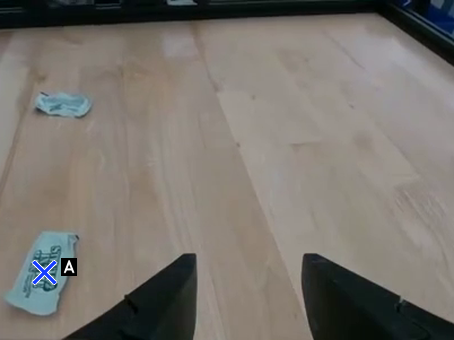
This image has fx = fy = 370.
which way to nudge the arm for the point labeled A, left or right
left
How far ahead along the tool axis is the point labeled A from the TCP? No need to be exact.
10cm
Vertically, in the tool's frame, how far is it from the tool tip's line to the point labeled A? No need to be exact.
down 6cm
